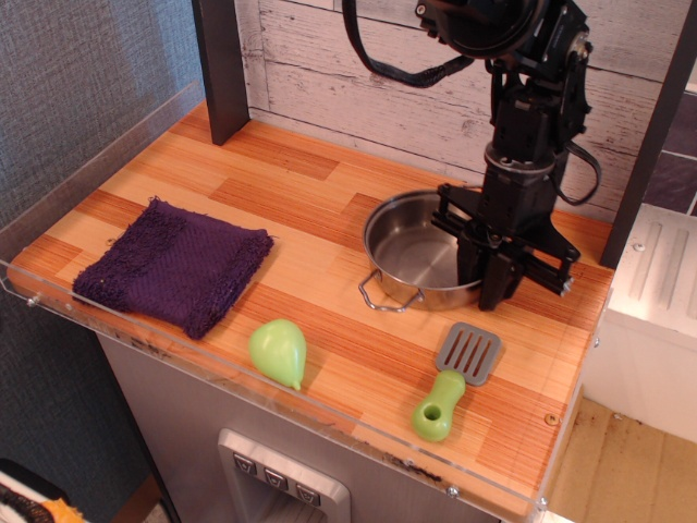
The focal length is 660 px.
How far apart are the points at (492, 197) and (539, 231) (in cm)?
3.6
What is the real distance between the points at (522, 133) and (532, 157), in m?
0.014
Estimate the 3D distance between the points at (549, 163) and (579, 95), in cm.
4.1
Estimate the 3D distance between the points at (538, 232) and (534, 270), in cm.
2.3
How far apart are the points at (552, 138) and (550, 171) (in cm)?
2.9
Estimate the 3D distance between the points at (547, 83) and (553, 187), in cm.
6.4
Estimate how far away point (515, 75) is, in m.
0.382
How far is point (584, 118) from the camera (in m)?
0.381
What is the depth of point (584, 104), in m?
0.370
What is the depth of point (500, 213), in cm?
39.9
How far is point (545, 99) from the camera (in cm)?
36.5
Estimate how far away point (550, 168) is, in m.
0.378
